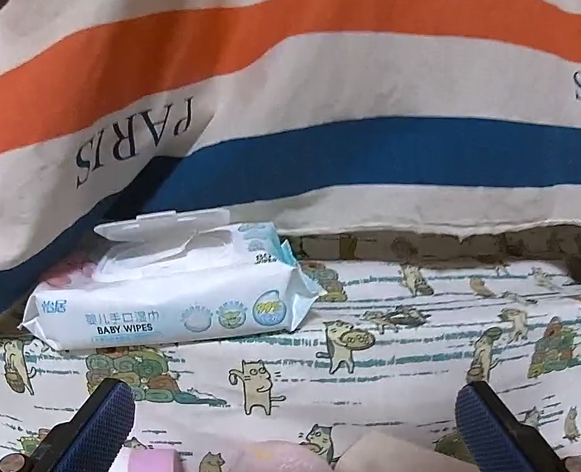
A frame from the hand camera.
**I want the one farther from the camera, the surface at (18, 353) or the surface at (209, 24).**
the surface at (209, 24)

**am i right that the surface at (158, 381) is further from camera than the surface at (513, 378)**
nope

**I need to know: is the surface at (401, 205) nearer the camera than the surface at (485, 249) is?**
yep

